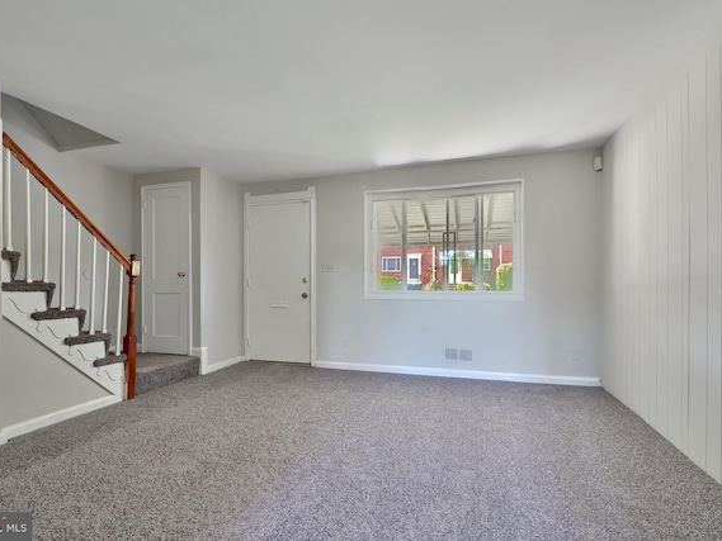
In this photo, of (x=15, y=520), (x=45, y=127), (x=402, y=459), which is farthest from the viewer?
(x=45, y=127)

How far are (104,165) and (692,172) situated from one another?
204 inches

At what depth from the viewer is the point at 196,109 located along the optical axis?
105 inches

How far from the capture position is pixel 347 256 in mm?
4333

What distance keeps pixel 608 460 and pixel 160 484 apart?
98.8 inches

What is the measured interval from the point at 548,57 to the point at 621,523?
2374 mm

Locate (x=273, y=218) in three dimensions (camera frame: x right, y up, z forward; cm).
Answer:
(-113, 67, 458)

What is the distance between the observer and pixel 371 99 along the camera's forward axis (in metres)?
2.56

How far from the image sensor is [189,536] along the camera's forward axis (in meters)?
1.46

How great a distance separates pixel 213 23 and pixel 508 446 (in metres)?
2.95

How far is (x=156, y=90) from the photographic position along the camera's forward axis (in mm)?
2384

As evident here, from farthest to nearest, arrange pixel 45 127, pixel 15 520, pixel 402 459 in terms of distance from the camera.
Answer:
pixel 45 127 → pixel 402 459 → pixel 15 520

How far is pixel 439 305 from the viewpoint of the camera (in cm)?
403

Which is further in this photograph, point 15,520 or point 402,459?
point 402,459

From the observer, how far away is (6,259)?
2415mm

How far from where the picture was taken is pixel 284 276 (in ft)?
14.9

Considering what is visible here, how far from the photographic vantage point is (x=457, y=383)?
12.3 ft

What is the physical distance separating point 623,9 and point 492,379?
3.19 m

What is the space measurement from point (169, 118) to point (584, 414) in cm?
400

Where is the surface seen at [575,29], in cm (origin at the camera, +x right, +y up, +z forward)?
(109, 122, 186)

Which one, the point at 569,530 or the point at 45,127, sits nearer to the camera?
the point at 569,530

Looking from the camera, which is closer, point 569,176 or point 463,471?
point 463,471

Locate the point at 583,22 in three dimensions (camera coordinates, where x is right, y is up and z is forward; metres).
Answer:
(1.09, 1.23, 1.81)
